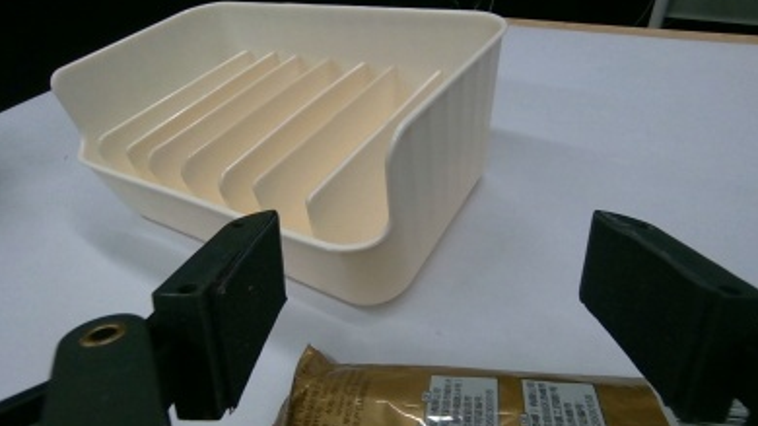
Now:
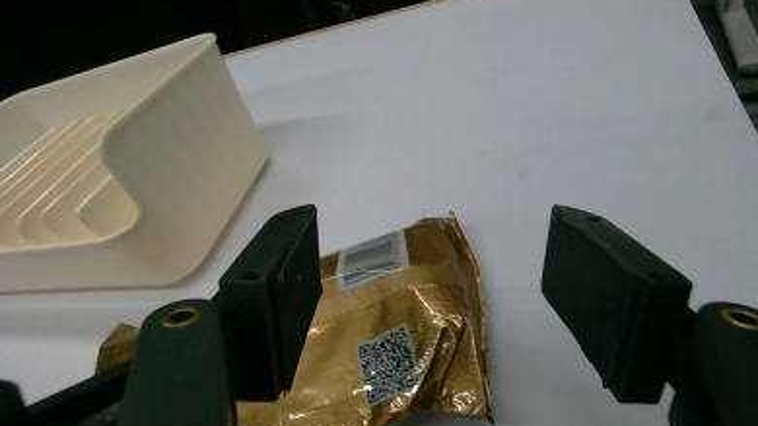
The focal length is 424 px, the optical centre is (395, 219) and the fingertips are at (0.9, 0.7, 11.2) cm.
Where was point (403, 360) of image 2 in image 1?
out of view
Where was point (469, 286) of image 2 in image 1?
out of view
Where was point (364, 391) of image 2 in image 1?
out of view
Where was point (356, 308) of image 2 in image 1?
out of view
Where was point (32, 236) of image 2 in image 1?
[231, 197]
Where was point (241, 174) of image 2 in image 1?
[461, 191]
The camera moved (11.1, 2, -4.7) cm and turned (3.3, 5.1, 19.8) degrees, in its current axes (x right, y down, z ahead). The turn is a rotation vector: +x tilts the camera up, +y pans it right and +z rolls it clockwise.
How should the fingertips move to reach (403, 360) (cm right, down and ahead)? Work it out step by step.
Match in image 1: out of view, so can't triangulate
Depth ≈ 14.0 cm
Right of the camera = (x - centre x) * depth / focal length = (403 - 395) * 14.0 / 424 = 0.3 cm
Down from the camera = (y - centre y) * depth / focal length = (360 - 219) * 14.0 / 424 = 4.7 cm
Offset = (right, down, depth) - fingertips = (0.3, 4.7, 14.0) - (0.9, 0.7, 11.2) = (-0.6, 4.0, 2.8) cm
Between the fingers? no
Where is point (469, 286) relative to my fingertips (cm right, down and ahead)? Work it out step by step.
Match in image 1: out of view, so can't triangulate
Depth ≈ 16.0 cm
Right of the camera = (x - centre x) * depth / focal length = (469 - 395) * 16.0 / 424 = 2.8 cm
Down from the camera = (y - centre y) * depth / focal length = (286 - 219) * 16.0 / 424 = 2.5 cm
Offset = (right, down, depth) - fingertips = (2.8, 2.5, 16.0) - (0.9, 0.7, 11.2) = (1.9, 1.8, 4.8) cm
Between the fingers? no
